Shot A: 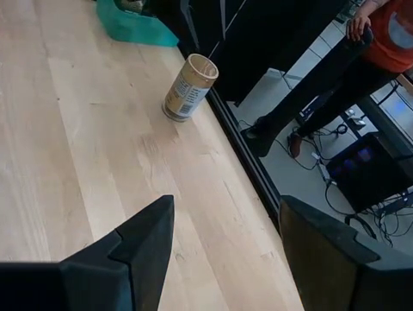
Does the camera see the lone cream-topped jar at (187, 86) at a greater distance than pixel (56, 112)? Yep
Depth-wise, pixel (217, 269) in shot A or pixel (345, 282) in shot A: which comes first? Pixel (345, 282) in shot A
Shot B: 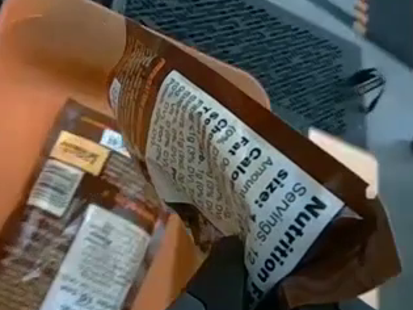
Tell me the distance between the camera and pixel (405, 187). 72 inches
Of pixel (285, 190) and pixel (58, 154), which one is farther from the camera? Pixel (58, 154)
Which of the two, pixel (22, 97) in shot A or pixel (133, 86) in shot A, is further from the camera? Pixel (133, 86) in shot A
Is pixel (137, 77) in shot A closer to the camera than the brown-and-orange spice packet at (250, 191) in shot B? Nope
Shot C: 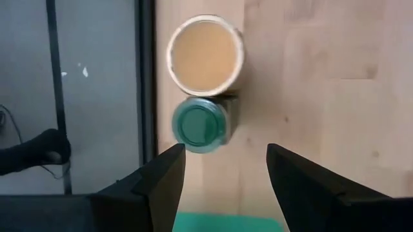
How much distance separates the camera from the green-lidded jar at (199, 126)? 6 inches
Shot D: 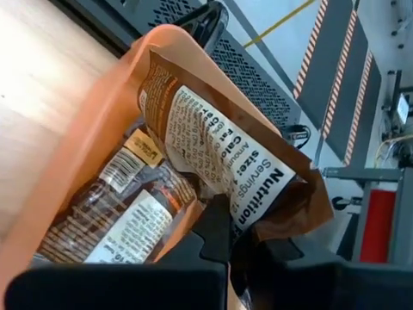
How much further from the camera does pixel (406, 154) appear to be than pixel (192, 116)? 145 inches
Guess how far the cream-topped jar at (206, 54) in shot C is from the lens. 6 inches
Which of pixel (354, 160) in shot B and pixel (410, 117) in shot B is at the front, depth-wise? Pixel (354, 160) in shot B
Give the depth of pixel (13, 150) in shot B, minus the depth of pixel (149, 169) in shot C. 5 inches
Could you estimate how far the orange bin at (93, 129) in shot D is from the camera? 4 inches
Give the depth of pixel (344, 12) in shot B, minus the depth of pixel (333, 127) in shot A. -38 inches
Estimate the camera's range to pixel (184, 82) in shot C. 6 inches
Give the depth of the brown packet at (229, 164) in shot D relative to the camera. 4 inches
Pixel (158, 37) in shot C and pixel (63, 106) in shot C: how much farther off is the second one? 2 inches
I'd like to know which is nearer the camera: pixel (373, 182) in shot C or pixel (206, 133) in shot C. Pixel (206, 133) in shot C
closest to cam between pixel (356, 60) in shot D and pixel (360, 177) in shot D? Pixel (360, 177) in shot D
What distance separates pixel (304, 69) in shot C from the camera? 9 inches
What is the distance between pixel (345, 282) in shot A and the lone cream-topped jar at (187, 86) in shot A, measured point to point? 17 inches
